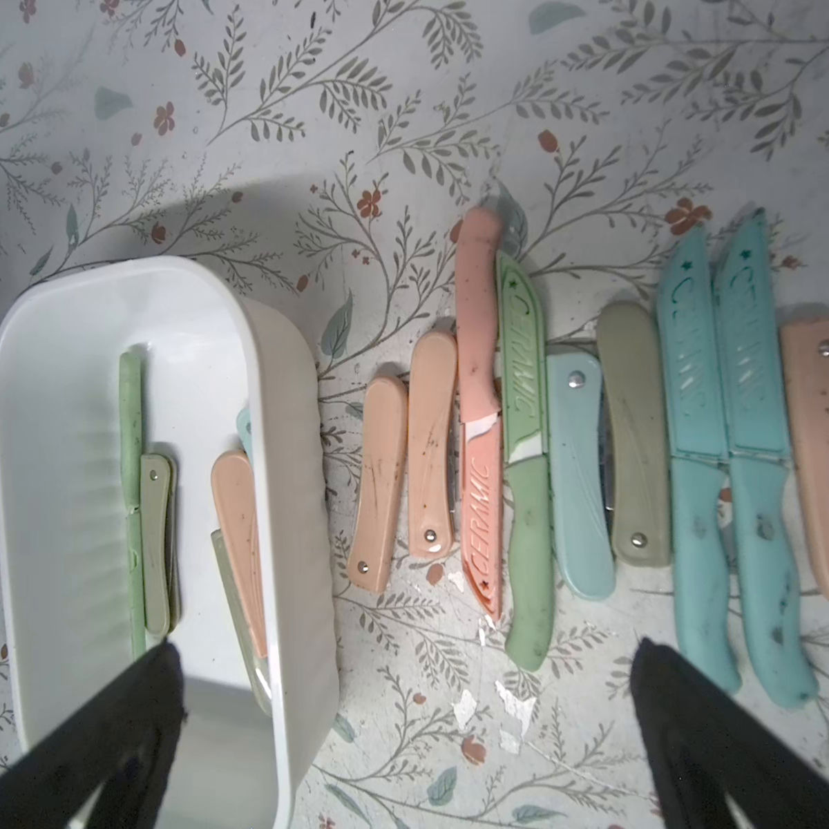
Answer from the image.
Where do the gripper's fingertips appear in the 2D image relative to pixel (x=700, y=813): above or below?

above

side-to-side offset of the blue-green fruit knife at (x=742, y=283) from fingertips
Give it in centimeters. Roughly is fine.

12 cm right

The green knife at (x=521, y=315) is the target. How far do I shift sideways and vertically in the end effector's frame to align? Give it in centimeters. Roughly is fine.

4 cm right, 3 cm up

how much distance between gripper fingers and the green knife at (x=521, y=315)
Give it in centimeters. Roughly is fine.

14 cm

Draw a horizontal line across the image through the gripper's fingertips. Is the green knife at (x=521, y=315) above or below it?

above

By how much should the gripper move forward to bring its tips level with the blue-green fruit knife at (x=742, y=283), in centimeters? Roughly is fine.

11 cm

